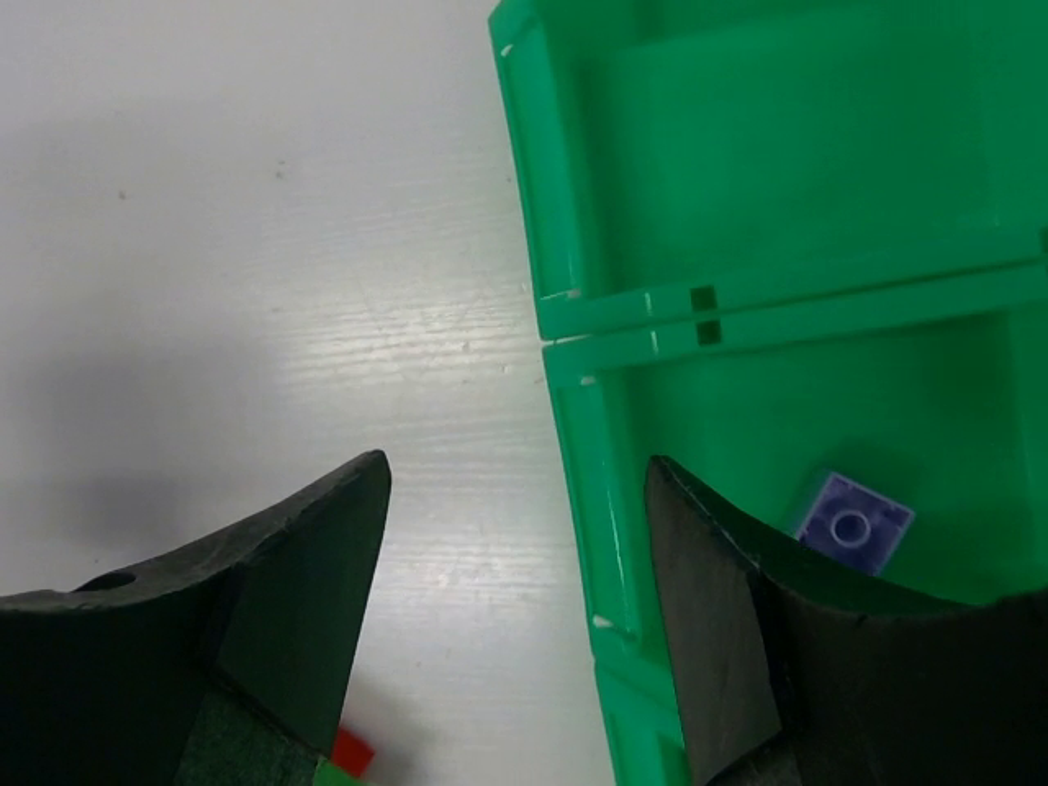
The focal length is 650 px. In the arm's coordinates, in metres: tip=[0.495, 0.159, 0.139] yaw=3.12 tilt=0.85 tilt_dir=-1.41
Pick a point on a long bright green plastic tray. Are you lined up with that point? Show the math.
Long bright green plastic tray: at (722, 154)
Where the gripper would land if it went straight down: (569, 433)
Error right in the picture ≈ 0.053 m
Error up in the picture ≈ 0.103 m
Picture right, in the arm's axes = (cos(yaw), sin(yaw)) = (cos(3.12), sin(3.12)) = (-1.000, 0.022)
Picture up, in the arm's axes = (-sin(yaw), cos(yaw)) = (-0.022, -1.000)
Move = error right × picture right + error up × picture up = 0.053 × (-1.000, 0.022) + 0.103 × (-0.022, -1.000) = (-0.055, -0.102) m
Goal = tip + move = (0.495, 0.159) + (-0.055, -0.102) = (0.440, 0.057) m
Length of the move = √((-0.055)² + (-0.102)²) = 0.116 m
Lined up (within 0.02 m)? 0.116 ≥ 0.02, so no
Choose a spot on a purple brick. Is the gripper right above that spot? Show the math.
Purple brick: at (853, 524)
Where the gripper would land if it went straight down: (569, 433)
Error right in the picture ≈ 0.098 m
Error up in the picture ≈ -0.032 m
Picture right, in the arm's axes = (cos(yaw), sin(yaw)) = (cos(3.12), sin(3.12)) = (-1.000, 0.022)
Picture up, in the arm's axes = (-sin(yaw), cos(yaw)) = (-0.022, -1.000)
Move = error right × picture right + error up × picture up = 0.098 × (-1.000, 0.022) + (-0.032) × (-0.022, -1.000) = (-0.097, 0.034) m
Goal = tip + move = (0.495, 0.159) + (-0.097, 0.034) = (0.398, 0.193) m
Length of the move = √((-0.097)² + 0.034²) = 0.103 m
Lined up (within 0.02 m)? 0.103 ≥ 0.02, so no
